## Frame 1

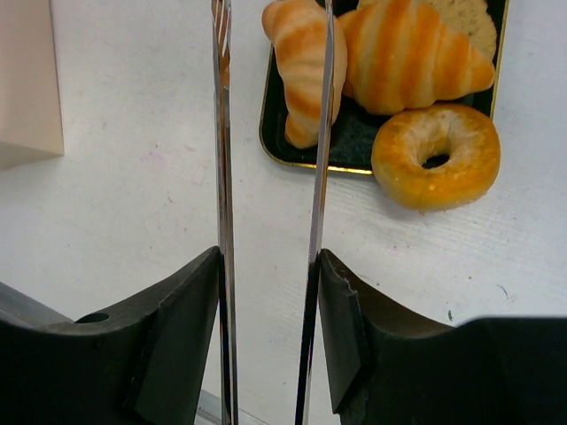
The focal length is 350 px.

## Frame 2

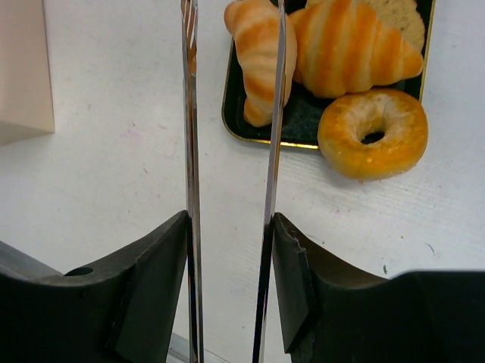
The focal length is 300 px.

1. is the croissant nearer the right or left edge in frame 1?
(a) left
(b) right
(b) right
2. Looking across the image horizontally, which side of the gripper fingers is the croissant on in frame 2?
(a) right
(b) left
(a) right
